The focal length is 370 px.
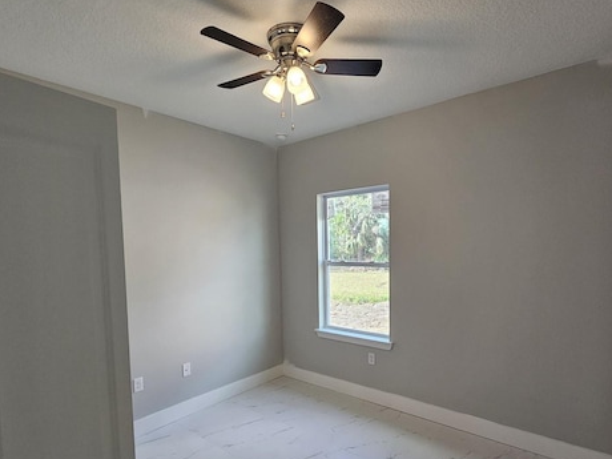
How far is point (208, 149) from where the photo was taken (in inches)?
134

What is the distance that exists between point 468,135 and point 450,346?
1.59m

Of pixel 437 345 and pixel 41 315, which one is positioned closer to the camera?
pixel 41 315

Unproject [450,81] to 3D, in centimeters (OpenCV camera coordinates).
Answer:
(96, -96, 250)

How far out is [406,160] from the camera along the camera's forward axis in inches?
119

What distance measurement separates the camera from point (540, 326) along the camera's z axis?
7.63ft

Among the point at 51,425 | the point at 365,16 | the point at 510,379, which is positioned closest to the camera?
the point at 51,425

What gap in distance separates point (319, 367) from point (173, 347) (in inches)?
56.6

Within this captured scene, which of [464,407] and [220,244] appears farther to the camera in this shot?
[220,244]

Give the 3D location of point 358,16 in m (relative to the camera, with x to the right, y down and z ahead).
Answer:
(0.25, -0.98, 1.81)

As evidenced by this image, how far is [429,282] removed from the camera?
2.87 m

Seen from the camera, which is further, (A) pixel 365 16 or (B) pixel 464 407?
(B) pixel 464 407

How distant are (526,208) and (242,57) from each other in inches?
79.3

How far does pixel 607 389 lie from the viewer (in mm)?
2068

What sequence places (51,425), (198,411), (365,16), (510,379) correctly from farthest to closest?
(198,411), (510,379), (365,16), (51,425)

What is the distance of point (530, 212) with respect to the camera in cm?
241

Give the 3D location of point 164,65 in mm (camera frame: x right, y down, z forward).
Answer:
(-821, -938, 2271)

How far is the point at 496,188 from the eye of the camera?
101 inches

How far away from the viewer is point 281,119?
3183mm

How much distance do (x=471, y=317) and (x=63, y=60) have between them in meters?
3.07

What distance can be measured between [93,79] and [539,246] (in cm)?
305

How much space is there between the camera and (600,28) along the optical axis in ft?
6.19

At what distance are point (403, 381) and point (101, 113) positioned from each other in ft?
9.37
